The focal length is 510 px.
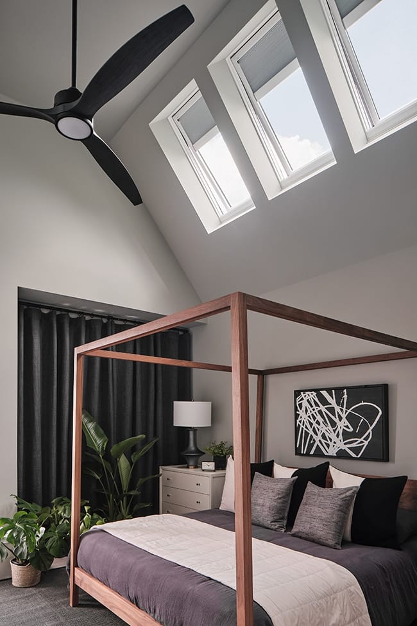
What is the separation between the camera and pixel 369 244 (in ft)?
13.4

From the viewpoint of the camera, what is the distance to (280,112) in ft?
13.8

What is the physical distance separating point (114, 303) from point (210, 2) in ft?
8.52

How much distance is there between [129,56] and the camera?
2.23m

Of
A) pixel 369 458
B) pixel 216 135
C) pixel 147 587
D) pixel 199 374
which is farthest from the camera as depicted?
pixel 199 374

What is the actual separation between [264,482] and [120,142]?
342 centimetres

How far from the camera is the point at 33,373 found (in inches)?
180

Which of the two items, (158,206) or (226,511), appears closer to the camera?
(226,511)

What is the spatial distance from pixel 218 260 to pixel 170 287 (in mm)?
602

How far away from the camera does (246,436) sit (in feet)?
6.91

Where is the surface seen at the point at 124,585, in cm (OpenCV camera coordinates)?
(-46, 150, 283)

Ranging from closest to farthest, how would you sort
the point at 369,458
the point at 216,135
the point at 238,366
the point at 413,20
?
the point at 238,366, the point at 413,20, the point at 369,458, the point at 216,135

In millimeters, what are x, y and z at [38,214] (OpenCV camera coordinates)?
(-1492, -865, 4508)

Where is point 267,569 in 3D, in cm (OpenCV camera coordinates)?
(30, 131, 263)

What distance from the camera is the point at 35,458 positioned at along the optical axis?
14.8ft

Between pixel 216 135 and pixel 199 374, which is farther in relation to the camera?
pixel 199 374

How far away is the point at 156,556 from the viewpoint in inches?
114

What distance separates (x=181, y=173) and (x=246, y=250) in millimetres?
953

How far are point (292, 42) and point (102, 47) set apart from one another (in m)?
1.41

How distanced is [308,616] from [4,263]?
336 cm

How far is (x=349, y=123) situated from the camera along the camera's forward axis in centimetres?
363

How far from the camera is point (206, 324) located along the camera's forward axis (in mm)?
5734

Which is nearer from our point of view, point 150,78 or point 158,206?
point 150,78
